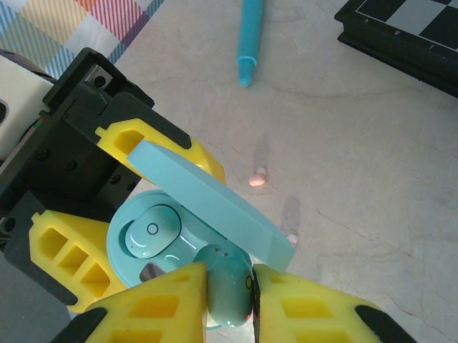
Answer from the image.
[INFO] nearer to lens (the small pale blue plastic earbud near (156, 228) / the teal pen near (247, 53)): the small pale blue plastic earbud
[INFO] the small pale blue plastic earbud near (156, 228) grasp width: 14 mm
